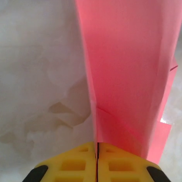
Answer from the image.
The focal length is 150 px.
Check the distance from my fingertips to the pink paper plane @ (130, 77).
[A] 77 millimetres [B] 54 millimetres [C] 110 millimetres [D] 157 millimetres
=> [B] 54 millimetres
